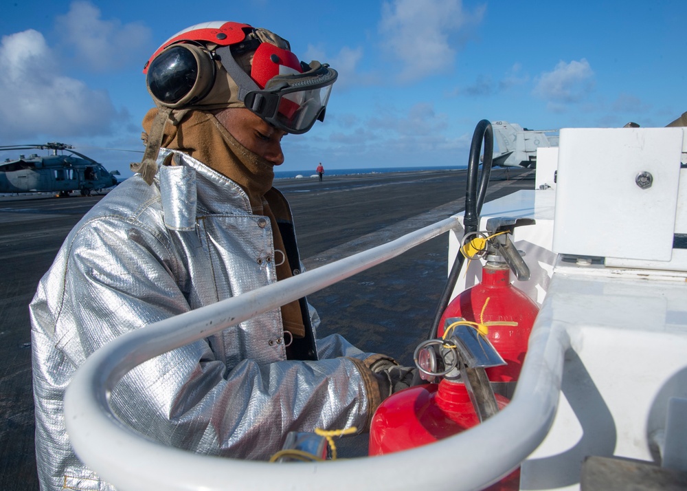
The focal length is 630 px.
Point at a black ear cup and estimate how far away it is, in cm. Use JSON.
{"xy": [181, 75], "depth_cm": 101.1}
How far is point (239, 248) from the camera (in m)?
1.019
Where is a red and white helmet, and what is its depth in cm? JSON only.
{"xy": [240, 74], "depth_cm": 105.4}
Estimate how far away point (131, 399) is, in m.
0.811
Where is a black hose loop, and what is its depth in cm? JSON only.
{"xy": [470, 208], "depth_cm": 116.2}
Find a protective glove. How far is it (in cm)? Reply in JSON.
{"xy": [393, 376], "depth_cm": 102.1}
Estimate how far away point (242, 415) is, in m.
0.854
